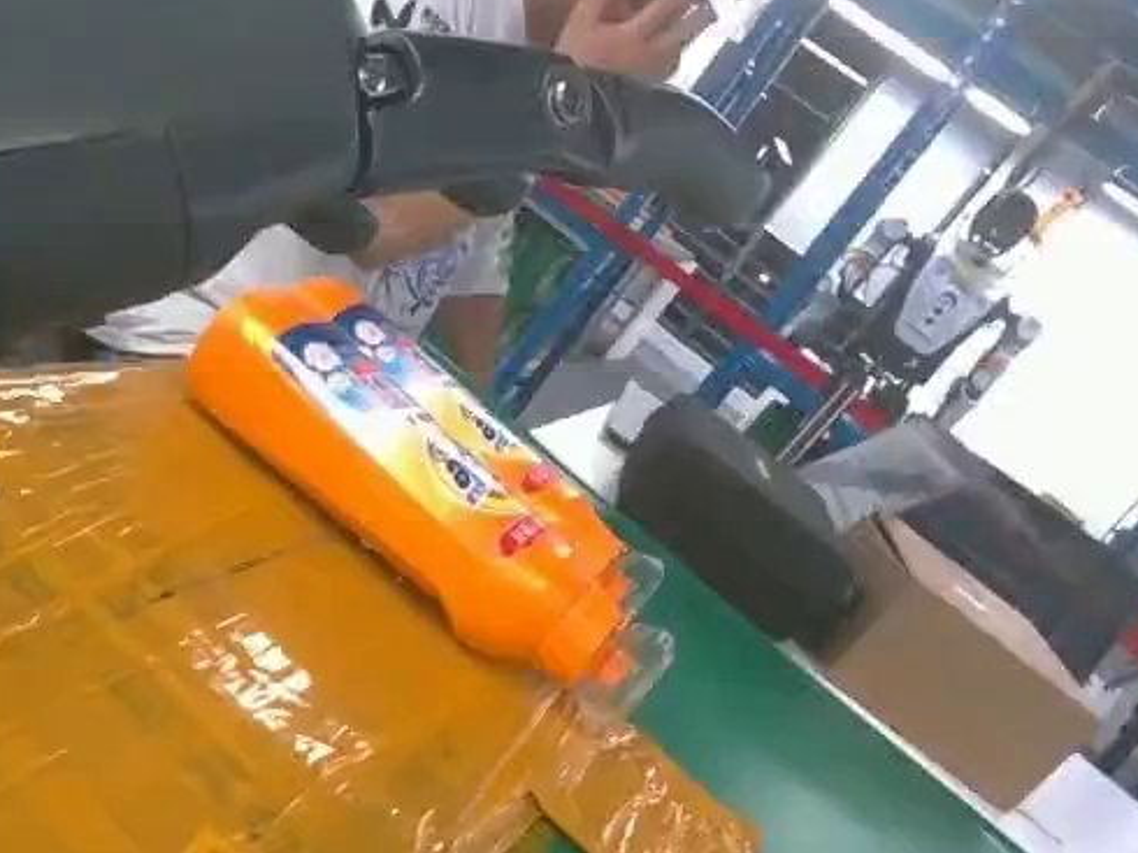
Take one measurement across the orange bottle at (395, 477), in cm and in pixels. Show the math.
True span ~ 29.7 cm
Edges: (204, 332), (655, 675)
Span in pixels = sqrt((655 - 204)**2 + (675 - 332)**2) = 567 px
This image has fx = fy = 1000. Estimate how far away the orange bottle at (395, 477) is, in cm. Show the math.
Depth = focal length * true span / span in pixels = 1000 * 29.7 / 567 = 52.4 cm
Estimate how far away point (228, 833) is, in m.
0.323
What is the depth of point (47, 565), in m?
0.374
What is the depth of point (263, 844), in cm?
32.9
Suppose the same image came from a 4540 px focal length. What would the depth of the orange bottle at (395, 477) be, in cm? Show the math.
Depth = focal length * true span / span in pixels = 4540 * 29.7 / 567 = 237.8 cm
